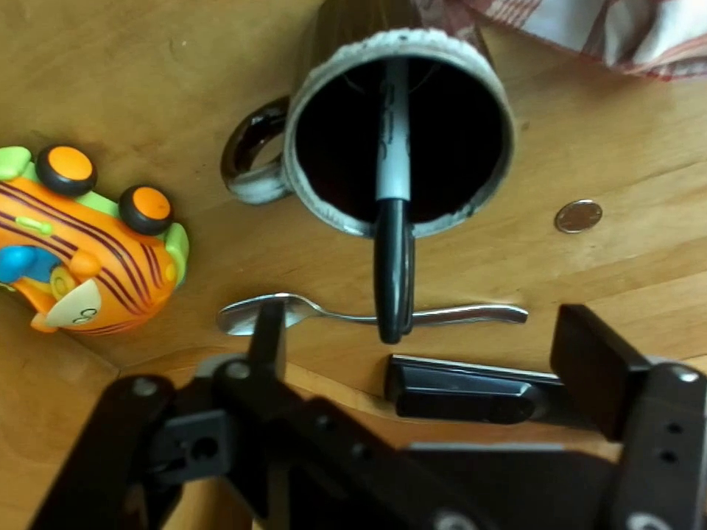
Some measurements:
more distant of the dark cup @ (x=409, y=45) / the spot at (x=510, y=309)	the spot at (x=510, y=309)
the spoon @ (x=467, y=316) distance from viewpoint	37.5 cm
the checked cloth @ (x=659, y=32) distance from viewpoint	18.7 cm
measured depth of the marker @ (x=392, y=202)	19.0 cm
depth at the spot at (x=110, y=291)	27.0 cm
estimated 3D distance, the dark cup @ (x=409, y=45) to the checked cloth @ (x=659, y=32)	9.5 cm
the spot at (x=687, y=263) z distance from camera	34.3 cm
depth of the coin @ (x=579, y=216)	31.4 cm
